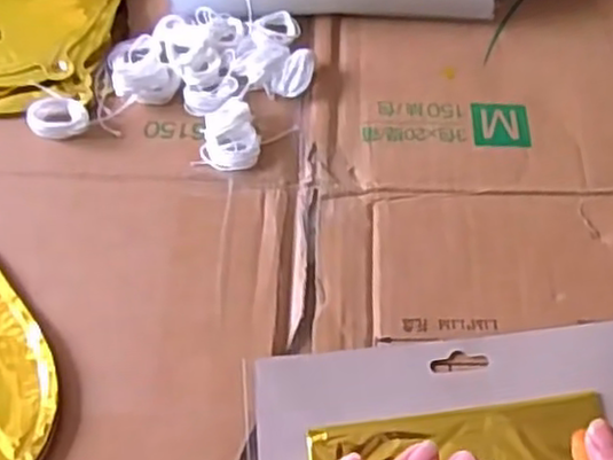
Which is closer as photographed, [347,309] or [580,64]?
[347,309]

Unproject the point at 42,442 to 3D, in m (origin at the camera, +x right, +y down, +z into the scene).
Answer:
(-0.114, 0.093, 0.375)

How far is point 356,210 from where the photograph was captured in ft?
1.42

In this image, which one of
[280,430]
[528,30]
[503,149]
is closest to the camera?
[280,430]

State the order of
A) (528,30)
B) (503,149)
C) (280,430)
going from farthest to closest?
(528,30) → (503,149) → (280,430)

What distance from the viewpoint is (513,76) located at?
482 mm

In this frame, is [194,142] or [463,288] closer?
[463,288]

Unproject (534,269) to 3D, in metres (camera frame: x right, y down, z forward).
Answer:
(0.119, 0.020, 0.408)

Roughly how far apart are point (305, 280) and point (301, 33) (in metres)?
0.17

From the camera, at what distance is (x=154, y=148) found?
1.521 feet

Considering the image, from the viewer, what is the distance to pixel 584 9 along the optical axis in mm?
514

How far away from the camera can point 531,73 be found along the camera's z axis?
1.582 feet

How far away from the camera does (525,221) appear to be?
422 millimetres

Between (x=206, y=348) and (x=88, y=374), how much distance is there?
0.05 meters

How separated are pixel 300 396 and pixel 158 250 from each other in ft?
0.36

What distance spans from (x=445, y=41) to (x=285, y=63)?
0.11m

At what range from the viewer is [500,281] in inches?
15.97

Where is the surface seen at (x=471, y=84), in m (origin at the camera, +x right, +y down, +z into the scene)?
(0.101, -0.089, 0.480)

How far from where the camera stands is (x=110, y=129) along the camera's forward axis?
470 millimetres

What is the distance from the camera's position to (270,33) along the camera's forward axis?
1.636 feet

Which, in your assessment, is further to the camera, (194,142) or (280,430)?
(194,142)

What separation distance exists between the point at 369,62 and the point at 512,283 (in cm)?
17.2
